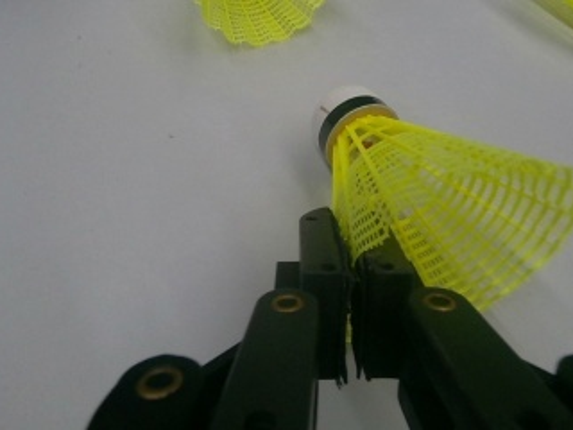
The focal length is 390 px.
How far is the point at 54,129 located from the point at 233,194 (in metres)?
0.073

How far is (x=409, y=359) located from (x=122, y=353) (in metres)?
0.080

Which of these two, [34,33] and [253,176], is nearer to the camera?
[253,176]

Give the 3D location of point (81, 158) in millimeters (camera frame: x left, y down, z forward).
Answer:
(73, -20, 142)

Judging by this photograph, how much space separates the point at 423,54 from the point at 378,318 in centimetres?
14.5

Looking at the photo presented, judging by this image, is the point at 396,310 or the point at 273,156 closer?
the point at 396,310

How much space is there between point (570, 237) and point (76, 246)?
0.532 ft

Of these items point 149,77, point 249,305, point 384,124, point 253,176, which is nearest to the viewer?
point 384,124

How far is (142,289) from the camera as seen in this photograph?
0.119m

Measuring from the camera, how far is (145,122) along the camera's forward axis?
15.1 centimetres

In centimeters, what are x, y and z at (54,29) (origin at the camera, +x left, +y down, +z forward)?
(10.2, -8.2, 17.6)

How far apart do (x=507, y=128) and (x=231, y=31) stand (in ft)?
0.409

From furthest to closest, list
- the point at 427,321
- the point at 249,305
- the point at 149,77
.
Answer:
the point at 149,77 → the point at 249,305 → the point at 427,321

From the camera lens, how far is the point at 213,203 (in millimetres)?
134

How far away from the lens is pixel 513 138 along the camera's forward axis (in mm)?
152

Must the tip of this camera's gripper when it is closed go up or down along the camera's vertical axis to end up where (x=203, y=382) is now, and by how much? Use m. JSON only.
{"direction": "down", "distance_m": 0.017}

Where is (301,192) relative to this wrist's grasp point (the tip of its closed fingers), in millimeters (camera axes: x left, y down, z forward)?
(9, -14, 25)

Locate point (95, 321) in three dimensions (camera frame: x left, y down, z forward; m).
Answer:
(0.055, 0.031, 0.114)

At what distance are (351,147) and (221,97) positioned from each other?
8.0cm

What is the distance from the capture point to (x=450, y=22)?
0.188 metres

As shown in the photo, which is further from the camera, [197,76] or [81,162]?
[197,76]

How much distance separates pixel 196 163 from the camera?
0.466 feet

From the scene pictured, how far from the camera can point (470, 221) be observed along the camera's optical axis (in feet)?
0.358

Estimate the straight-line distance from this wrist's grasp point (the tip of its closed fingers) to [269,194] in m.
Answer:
0.035

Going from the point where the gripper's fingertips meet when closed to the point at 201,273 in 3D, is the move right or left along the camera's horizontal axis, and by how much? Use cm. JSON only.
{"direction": "left", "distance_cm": 4.1}

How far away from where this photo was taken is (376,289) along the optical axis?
0.073 metres

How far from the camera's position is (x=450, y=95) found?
163 millimetres
